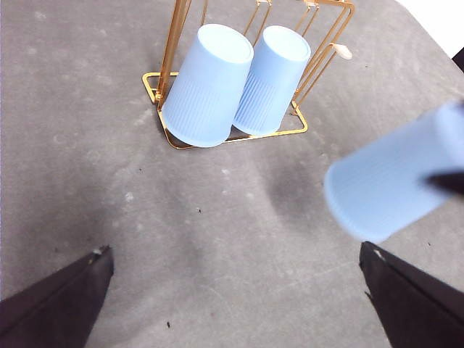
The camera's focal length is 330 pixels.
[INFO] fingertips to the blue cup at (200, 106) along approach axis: 23.0 cm
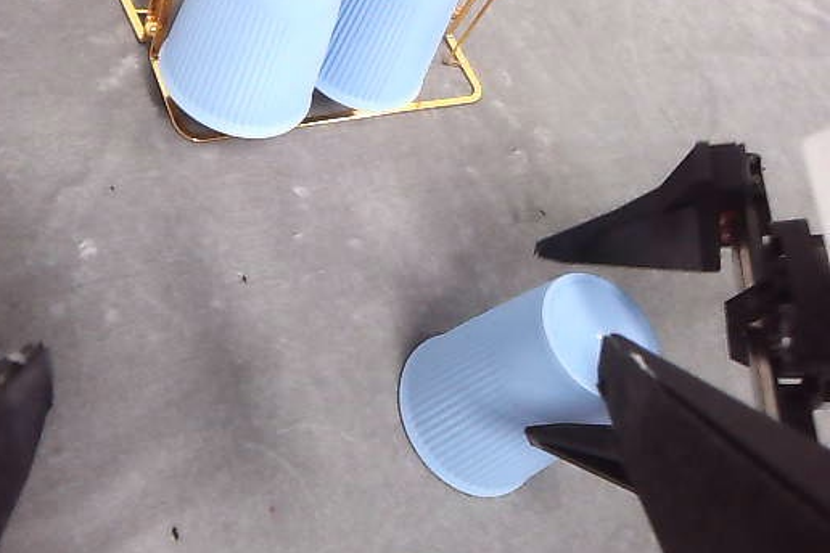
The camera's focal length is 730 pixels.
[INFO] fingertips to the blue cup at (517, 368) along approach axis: 15.0 cm
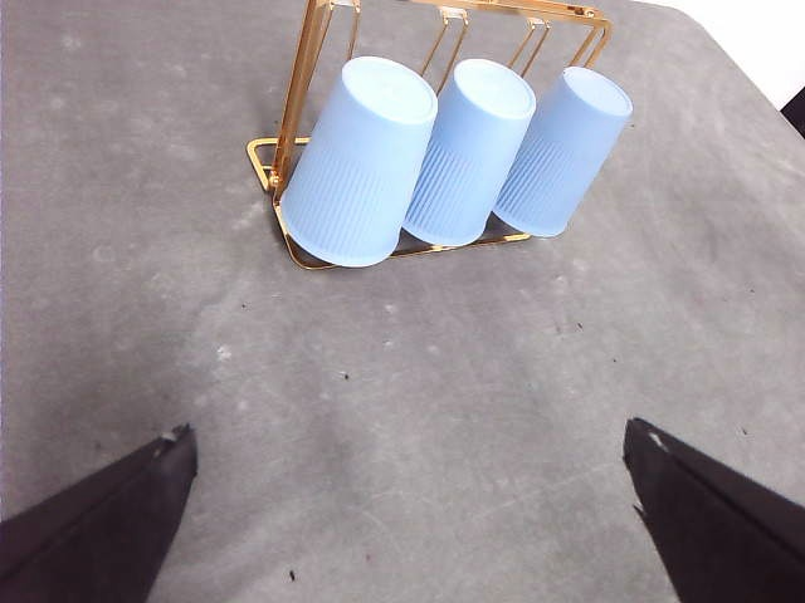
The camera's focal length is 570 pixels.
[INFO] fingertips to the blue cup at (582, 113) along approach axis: 29.7 cm
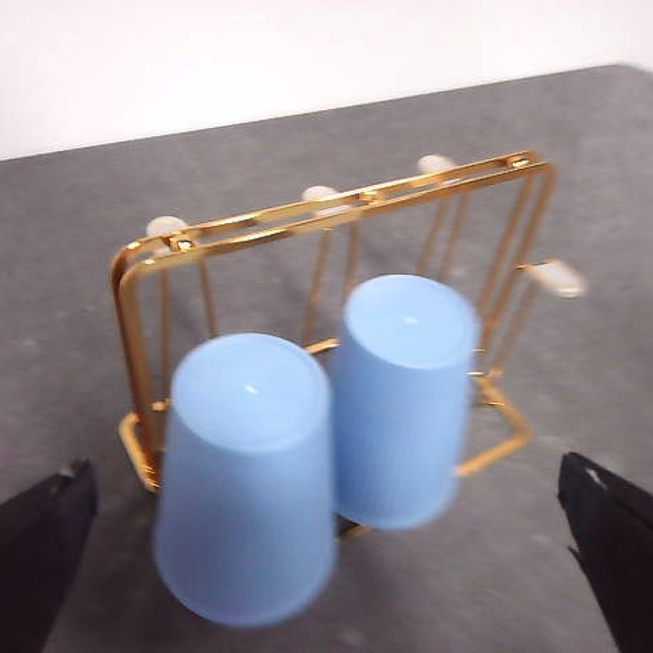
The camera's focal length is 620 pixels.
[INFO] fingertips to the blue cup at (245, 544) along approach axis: 8.6 cm
